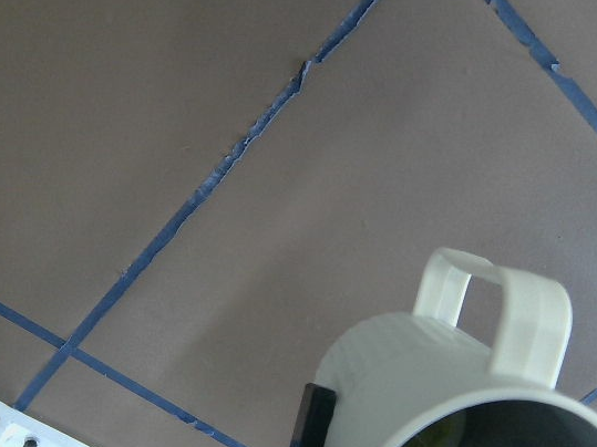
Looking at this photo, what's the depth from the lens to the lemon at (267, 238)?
not in this picture
